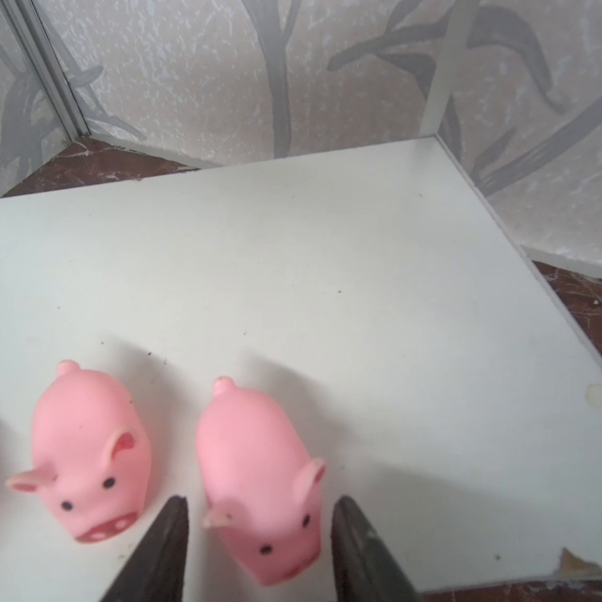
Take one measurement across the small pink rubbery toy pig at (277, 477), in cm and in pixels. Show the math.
True size: about 3.1 cm
Opposite edges: (204, 484), (323, 474)
Apparent size = sqrt((323 - 204)^2 + (484 - 474)^2) = 119 px
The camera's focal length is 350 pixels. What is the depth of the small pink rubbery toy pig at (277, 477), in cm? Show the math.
Depth = focal length * true size / apparent size = 350 * 3.1 / 119 = 9.1 cm
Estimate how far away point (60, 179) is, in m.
0.518
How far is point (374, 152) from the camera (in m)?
0.204
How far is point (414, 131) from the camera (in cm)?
36.9
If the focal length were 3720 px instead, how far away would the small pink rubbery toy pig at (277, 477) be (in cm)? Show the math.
Depth = focal length * true size / apparent size = 3720 * 3.1 / 119 = 96.9 cm
